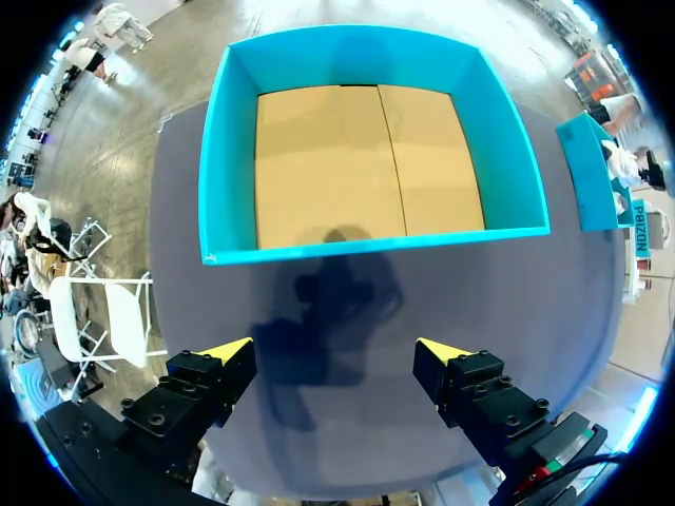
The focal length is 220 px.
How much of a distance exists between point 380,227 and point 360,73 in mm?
262

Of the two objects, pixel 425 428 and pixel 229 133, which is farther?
pixel 425 428

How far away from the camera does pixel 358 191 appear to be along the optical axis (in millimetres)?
307

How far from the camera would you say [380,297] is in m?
0.311

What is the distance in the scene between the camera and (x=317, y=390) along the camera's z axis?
31.3 centimetres

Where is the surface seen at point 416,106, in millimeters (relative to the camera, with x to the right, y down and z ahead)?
(139, -261, 302)

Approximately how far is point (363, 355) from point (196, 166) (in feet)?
1.359

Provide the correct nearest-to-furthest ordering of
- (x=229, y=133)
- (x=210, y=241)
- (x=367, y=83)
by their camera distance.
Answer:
(x=210, y=241)
(x=229, y=133)
(x=367, y=83)

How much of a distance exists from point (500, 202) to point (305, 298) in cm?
32.4

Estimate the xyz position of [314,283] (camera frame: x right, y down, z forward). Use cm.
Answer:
(-2.9, 3.5, 31.0)

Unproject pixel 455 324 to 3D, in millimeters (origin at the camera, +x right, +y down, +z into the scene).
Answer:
(192, 106, 311)

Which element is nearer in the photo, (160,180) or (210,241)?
(210,241)

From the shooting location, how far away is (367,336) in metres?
0.312

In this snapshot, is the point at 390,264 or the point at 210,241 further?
the point at 390,264

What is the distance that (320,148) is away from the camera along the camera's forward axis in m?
0.305

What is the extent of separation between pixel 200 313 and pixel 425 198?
1.309ft

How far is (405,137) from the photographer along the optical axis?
0.305 m

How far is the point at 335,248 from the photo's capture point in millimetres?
170

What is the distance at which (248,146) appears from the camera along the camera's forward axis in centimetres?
27.5

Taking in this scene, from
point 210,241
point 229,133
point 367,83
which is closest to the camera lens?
point 210,241

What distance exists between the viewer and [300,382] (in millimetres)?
313

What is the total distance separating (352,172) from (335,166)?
2.6cm

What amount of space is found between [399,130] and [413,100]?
0.261ft
